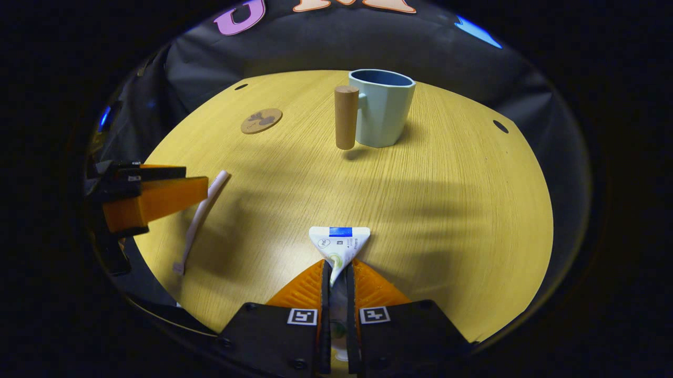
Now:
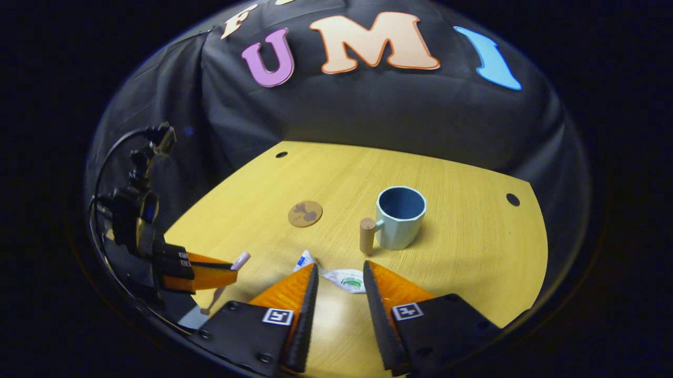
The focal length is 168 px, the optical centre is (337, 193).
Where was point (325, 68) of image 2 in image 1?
[296, 8]
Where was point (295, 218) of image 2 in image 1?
[249, 125]
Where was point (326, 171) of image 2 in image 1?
[289, 89]
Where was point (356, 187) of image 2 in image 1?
[322, 96]
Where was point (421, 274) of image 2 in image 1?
[419, 173]
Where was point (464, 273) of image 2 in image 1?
[470, 179]
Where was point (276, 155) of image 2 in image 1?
[235, 88]
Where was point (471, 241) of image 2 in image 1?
[466, 148]
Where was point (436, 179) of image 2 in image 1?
hidden
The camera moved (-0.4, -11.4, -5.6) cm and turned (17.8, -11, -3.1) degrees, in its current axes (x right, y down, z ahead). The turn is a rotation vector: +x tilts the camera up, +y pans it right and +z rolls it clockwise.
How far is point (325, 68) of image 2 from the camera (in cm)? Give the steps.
Same point in image 1: (296, 8)
Lens distortion: too large to triangulate
Estimated depth: about 38.6 cm
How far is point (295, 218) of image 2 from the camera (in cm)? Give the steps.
Same point in image 1: (249, 125)
Lens distortion: too large to triangulate
Estimated depth: about 35.0 cm
